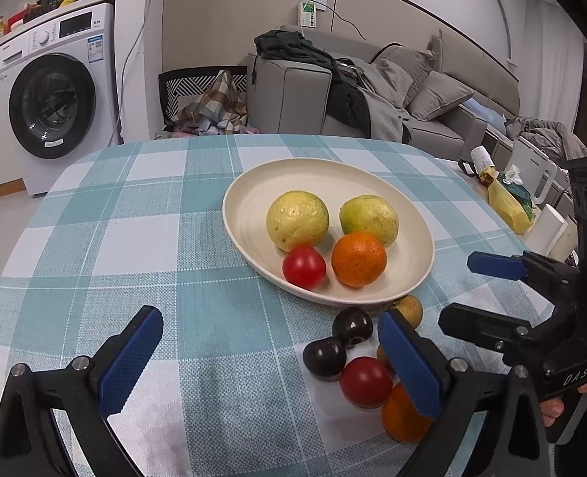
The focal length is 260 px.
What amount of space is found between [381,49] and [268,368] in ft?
6.175

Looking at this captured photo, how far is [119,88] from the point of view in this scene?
73.6 centimetres

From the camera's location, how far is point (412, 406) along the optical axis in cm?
10.6

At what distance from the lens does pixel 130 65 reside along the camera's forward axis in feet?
2.272

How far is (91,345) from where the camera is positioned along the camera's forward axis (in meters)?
0.123

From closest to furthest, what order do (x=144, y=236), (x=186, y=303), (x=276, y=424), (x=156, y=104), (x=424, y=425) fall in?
(x=424, y=425)
(x=276, y=424)
(x=186, y=303)
(x=144, y=236)
(x=156, y=104)

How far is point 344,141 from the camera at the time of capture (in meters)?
0.436

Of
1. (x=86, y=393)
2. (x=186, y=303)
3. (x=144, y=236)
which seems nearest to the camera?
(x=86, y=393)

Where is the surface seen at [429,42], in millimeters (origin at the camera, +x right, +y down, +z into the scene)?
(1136, -1531, 1390)

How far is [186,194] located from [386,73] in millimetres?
1272

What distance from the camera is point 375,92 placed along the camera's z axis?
3.408ft

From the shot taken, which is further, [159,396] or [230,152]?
[230,152]

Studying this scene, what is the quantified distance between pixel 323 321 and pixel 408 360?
0.322 feet

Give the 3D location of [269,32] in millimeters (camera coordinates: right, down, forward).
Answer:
(-76, -846, 811)

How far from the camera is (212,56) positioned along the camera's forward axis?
3.875ft

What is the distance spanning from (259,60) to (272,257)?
1132 millimetres

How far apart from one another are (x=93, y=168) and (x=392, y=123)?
41.54 inches

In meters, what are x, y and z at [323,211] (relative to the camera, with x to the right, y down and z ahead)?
(0.022, -0.020, 0.192)

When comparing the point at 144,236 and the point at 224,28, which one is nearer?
the point at 144,236

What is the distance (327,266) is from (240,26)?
1552 mm

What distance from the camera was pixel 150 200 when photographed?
0.799 feet

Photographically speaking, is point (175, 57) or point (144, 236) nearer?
point (144, 236)

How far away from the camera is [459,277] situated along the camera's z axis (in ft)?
0.748
